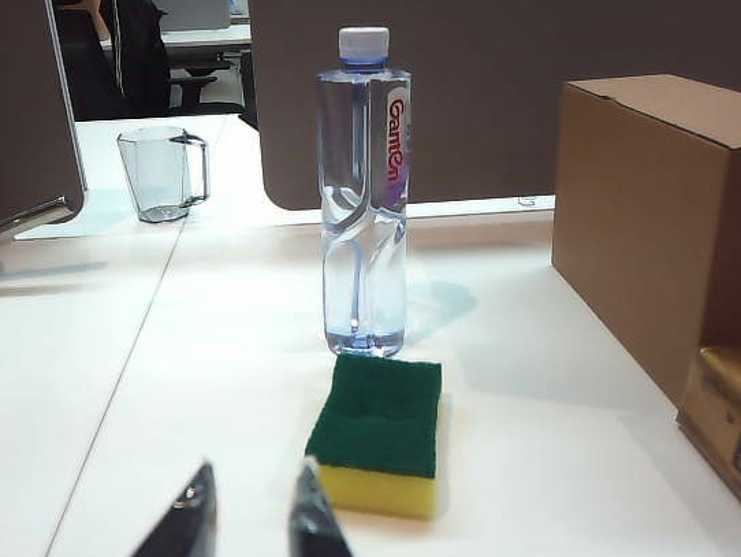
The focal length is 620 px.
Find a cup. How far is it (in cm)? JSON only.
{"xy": [157, 174], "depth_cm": 73.1}
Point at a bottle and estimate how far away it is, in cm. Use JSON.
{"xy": [362, 190], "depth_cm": 41.2}
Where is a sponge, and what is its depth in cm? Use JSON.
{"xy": [380, 435], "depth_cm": 34.5}
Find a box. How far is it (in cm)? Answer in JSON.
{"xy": [647, 225], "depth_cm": 41.5}
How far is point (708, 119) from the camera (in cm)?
37.7
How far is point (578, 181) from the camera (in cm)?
52.0
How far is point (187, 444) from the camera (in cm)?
38.5
